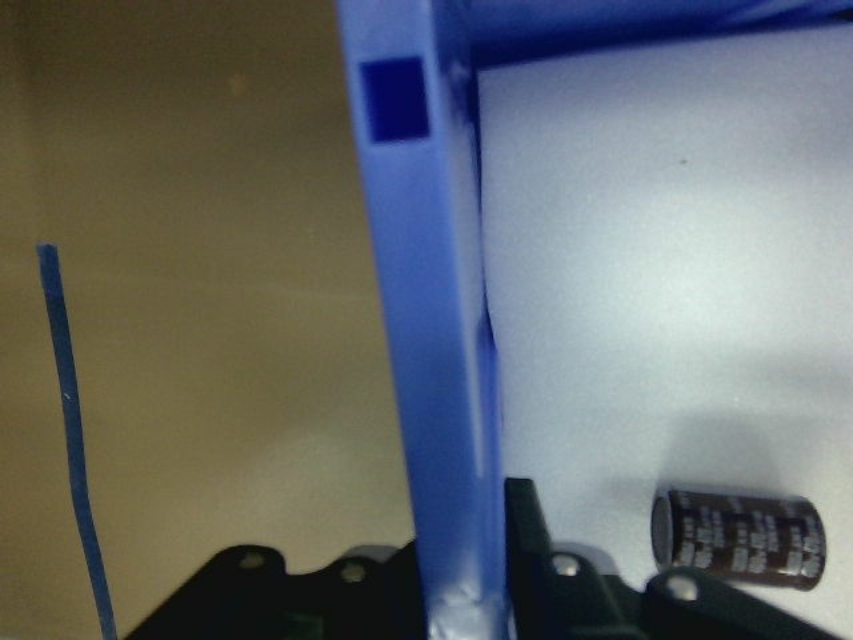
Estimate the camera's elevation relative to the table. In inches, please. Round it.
Around 9 inches.
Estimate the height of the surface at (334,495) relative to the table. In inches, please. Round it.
Around 0 inches.
